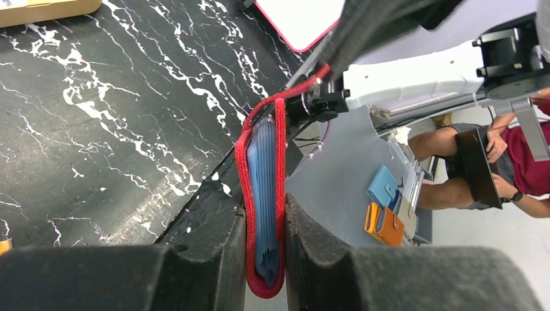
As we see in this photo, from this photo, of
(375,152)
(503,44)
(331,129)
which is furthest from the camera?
(375,152)

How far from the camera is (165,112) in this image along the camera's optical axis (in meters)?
0.425

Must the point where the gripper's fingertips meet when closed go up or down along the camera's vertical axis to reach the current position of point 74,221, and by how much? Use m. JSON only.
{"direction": "down", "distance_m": 0.058}

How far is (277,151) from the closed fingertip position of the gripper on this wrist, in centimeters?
4.5

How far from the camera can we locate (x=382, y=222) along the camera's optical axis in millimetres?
697

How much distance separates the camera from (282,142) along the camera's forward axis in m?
0.110

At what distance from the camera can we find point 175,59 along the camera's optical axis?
45.0 centimetres

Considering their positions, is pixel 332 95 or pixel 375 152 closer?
pixel 332 95

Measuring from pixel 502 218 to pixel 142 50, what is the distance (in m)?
2.708

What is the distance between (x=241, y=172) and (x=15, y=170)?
334 millimetres

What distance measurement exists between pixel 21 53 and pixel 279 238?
39.7 centimetres

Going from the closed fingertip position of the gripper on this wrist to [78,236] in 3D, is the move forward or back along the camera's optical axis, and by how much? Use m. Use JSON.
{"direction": "forward", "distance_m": 0.183}

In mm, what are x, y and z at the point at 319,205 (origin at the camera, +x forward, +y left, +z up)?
(607, -107, -103)

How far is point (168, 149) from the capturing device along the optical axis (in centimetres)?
41.9

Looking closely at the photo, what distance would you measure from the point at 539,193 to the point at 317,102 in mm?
1598

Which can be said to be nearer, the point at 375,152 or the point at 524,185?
the point at 375,152

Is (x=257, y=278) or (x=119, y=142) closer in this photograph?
(x=257, y=278)

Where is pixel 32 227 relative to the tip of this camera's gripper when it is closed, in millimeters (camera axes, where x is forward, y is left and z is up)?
(158, 262, -59)

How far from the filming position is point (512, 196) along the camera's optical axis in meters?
1.313

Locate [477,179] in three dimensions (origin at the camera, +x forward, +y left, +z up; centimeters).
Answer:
(119.3, -89.4, -9.3)

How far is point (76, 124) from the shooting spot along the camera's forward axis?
0.350m

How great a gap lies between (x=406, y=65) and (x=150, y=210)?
17.28 inches

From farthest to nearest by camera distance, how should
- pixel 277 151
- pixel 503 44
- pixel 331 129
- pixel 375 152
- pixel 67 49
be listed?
pixel 375 152, pixel 331 129, pixel 503 44, pixel 67 49, pixel 277 151

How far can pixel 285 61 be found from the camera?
61.5 cm

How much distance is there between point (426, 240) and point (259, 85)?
2.299 metres

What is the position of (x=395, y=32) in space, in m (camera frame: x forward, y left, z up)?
(0.166, -0.075, 0.075)

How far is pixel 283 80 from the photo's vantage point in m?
0.599
